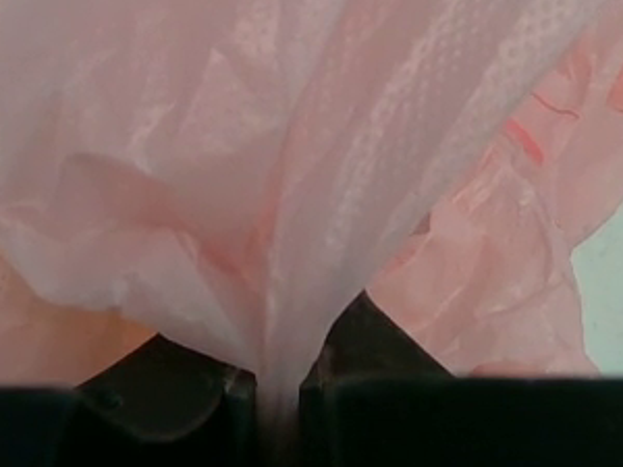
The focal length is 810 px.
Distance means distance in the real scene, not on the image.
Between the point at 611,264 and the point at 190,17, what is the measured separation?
251 millimetres

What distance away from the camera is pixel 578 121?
25.9cm

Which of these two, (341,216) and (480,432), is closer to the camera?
(480,432)

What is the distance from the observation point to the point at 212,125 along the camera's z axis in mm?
104

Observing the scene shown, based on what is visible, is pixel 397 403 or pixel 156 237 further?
pixel 156 237

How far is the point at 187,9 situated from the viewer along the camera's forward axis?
4.29 inches

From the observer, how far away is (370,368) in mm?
86

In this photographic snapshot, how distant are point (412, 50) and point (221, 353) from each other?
44 millimetres

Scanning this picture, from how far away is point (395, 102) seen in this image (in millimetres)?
99

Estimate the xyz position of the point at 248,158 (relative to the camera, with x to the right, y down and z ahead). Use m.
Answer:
(-0.008, -0.010, 0.103)

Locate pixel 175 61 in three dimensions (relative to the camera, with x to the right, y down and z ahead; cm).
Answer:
(-1.8, -2.3, 10.7)

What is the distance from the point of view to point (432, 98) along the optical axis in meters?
0.100

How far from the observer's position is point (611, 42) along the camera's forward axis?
10.25 inches

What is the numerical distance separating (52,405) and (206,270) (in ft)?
0.221

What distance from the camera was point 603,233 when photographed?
0.319 m

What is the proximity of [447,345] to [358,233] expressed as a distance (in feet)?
0.395

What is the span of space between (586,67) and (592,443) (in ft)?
0.799

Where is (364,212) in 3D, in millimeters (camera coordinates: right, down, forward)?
(6, -3, 98)

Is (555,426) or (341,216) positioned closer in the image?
(555,426)

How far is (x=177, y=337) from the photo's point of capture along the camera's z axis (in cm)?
9.6
